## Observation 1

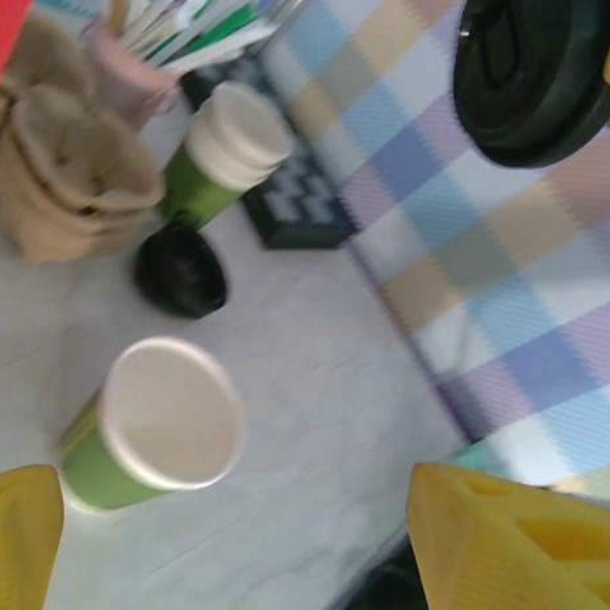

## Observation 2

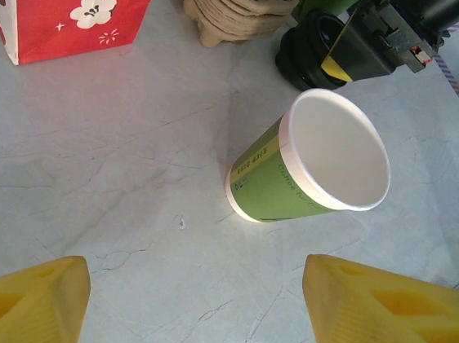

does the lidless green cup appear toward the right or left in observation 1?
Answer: Left.
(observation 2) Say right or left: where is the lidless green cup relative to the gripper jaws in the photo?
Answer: Right.
